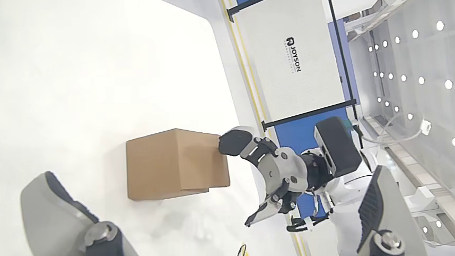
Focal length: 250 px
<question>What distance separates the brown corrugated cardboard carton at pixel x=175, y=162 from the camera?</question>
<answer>31.1 centimeters.</answer>
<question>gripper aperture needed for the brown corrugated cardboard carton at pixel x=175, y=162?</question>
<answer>8.2 centimeters.</answer>
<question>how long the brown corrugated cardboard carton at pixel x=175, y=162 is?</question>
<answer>13.3 centimeters.</answer>
